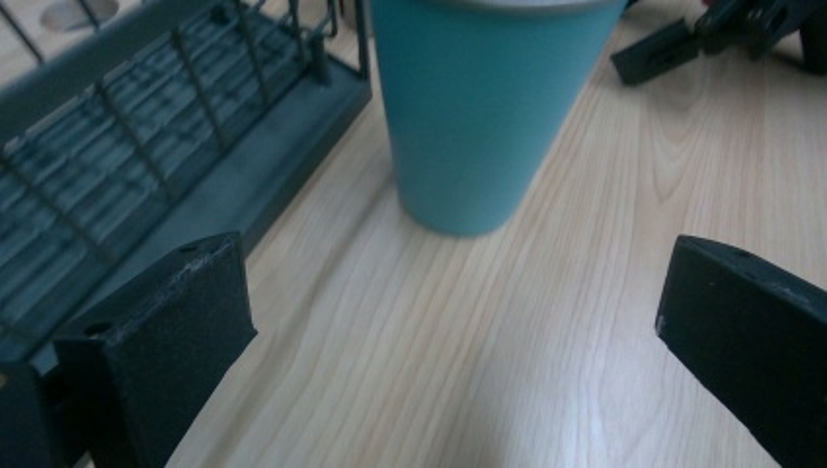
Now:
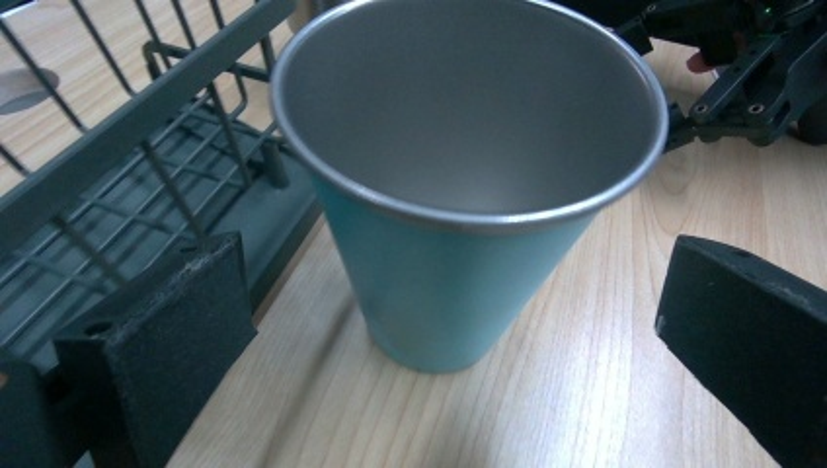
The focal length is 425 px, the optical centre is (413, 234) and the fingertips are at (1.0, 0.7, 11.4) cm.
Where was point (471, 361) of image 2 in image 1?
[492, 225]
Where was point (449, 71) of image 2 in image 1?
out of view
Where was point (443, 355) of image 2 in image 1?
[468, 219]
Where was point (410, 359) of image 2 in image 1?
[438, 222]
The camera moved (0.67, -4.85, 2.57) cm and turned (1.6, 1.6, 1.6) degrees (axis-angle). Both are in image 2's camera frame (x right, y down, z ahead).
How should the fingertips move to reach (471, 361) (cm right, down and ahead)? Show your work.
Same point in image 1: (492, 225)
Lens distortion: small
With the camera's turn undone = (492, 225) rotated by (-1.6, -1.6, -1.6) degrees = (480, 235)
Shift in y = 235 − 361 = -126 px
Pixels from centre = 235 − 234 = 1 px
Depth = (focal length × move down − pixels from centre × move ahead) ÷ shift = (425 × (-4.85) − 1 × 2.57) ÷ (-126) = (-2061.25 − 2.57) ÷ (-126) = -2063.82 ÷ (-126) = 16.4 cm
Right of the camera = (x − centre x) × depth ÷ focal length = (471 − 413) × 16.4 ÷ 425 = 2.2 cm
Down from the camera = (y − centre y) × depth ÷ focal length = (361 − 234) × 16.4 ÷ 425 = 4.9 cm
From the fingertips = (right, down, depth) − fingertips = (2.2, 4.9, 16.4) − (1.0, 0.7, 11.4) = (1.2, 4.2, 5.0) cm
Would the fingertips close on that exact spot? no
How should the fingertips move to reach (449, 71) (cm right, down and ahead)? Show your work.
Same point in image 1: out of view, so can't triangulate
Estimated depth ≈ 13.1 cm
Right of the camera = (x − centre x) × depth ÷ focal length = (449 − 413) × 13.1 ÷ 425 = 1.1 cm
Down from the camera = (y − centre y) × depth ÷ focal length = (71 − 234) × 13.1 ÷ 425 = -5.0 cm
From the fingertips = (right, down, depth) − fingertips = (1.1, -5.0, 13.1) − (1.0, 0.7, 11.4) = (0.1, -5.7, 1.7) cm
Would the fingertips close on that exact spot? no
